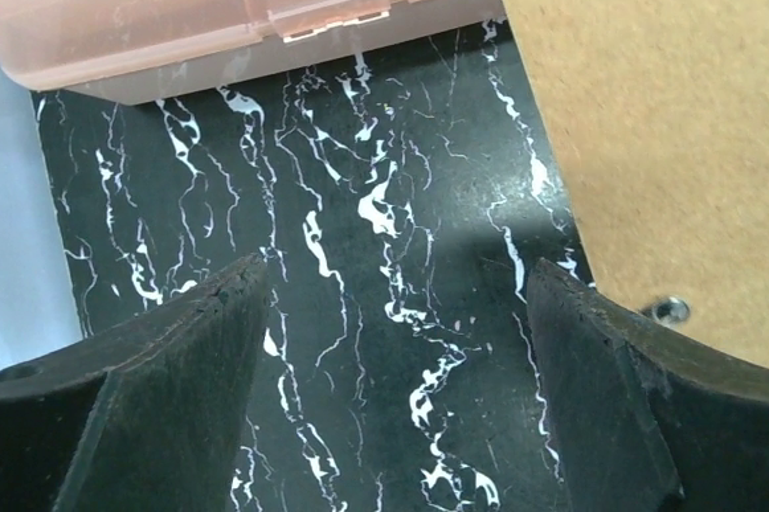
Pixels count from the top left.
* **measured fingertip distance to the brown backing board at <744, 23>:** 9 centimeters.
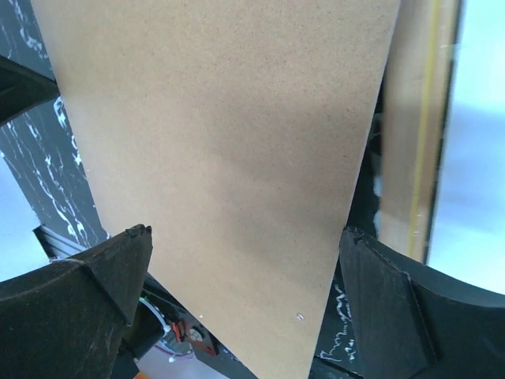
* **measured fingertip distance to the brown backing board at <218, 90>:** 9 centimeters.
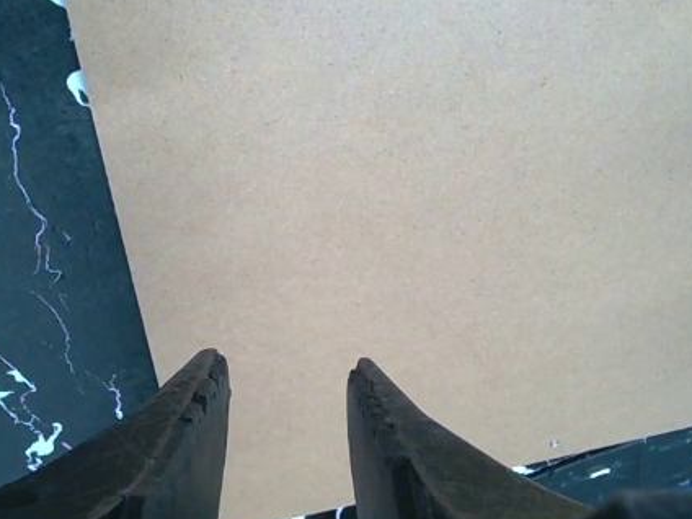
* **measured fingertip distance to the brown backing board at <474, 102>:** 15 centimeters.
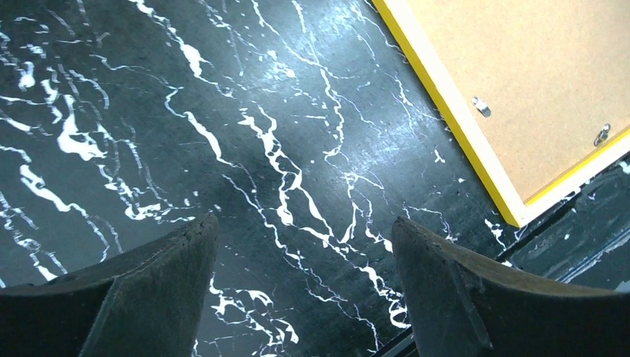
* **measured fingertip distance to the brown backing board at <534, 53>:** 29 centimeters.
